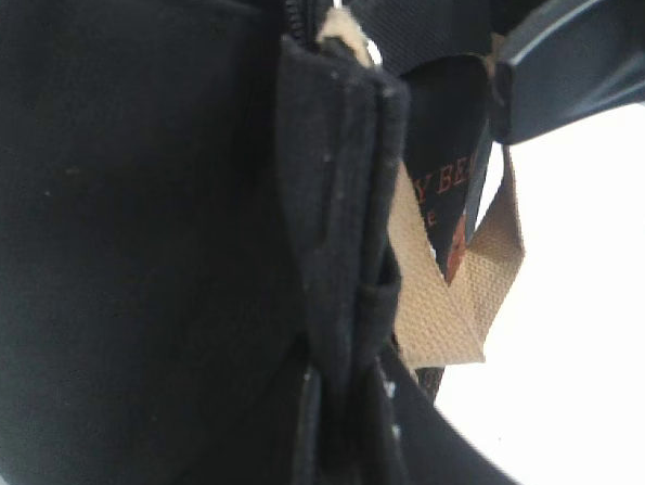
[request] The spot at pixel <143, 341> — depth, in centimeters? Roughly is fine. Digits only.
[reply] 15
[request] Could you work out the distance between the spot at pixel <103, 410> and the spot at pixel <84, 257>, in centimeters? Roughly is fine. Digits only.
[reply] 4
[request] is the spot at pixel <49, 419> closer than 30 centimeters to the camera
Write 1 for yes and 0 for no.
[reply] 1
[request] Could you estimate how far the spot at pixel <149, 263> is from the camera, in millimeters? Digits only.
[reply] 151
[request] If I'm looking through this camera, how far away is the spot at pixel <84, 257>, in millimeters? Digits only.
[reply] 144
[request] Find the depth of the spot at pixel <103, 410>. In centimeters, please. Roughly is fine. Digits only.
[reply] 15
